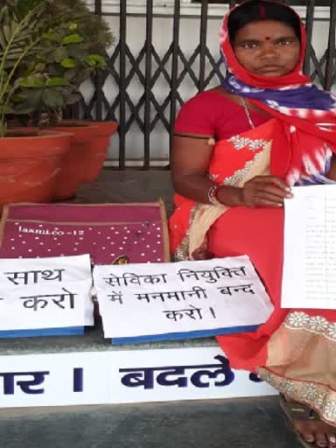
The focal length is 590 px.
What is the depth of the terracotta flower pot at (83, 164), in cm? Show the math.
Edges: (68, 120), (68, 198)
Physical span ~ 30.6 cm
Span in pixels = 198 - 120 = 78 px
Depth = focal length * physical span / span in pixels = 590 * 30.6 / 78 = 231.5 cm
